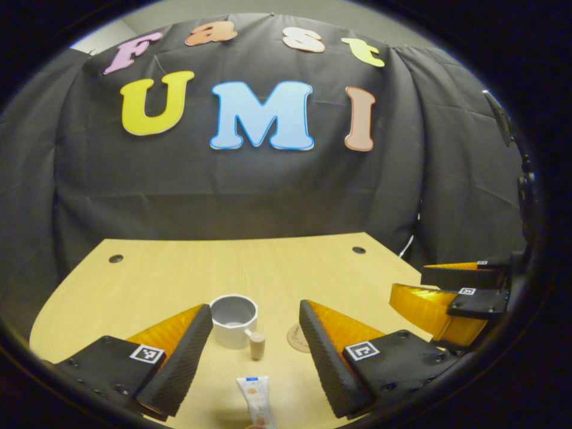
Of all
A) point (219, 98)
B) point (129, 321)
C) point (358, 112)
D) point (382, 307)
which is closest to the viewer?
point (129, 321)

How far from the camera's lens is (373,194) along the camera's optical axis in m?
0.788

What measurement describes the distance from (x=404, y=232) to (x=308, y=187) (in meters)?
0.589

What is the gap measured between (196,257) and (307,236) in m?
0.430

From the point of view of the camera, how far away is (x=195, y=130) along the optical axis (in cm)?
52.2

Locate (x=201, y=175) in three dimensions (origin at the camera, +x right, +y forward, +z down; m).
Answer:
(-0.273, 0.570, -0.149)

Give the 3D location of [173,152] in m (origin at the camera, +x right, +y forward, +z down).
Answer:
(-0.367, 0.523, -0.240)

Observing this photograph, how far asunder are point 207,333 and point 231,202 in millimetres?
554

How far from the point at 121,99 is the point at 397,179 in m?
1.190

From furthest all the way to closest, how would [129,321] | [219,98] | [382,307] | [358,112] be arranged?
1. [358,112]
2. [219,98]
3. [382,307]
4. [129,321]

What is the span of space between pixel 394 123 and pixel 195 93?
791 millimetres

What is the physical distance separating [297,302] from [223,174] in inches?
19.44

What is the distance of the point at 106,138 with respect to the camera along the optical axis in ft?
1.376

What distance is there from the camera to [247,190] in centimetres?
62.9

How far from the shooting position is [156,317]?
0.942ft

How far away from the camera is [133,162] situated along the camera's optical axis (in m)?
0.486

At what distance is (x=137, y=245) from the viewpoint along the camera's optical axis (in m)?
0.562

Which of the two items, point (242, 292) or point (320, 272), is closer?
point (242, 292)

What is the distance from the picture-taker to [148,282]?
389 millimetres

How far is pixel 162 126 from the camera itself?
47.3cm

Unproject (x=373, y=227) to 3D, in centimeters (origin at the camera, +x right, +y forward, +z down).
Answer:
(41.1, 81.9, 6.4)

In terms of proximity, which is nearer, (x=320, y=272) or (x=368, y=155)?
(x=320, y=272)

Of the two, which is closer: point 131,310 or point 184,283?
point 131,310
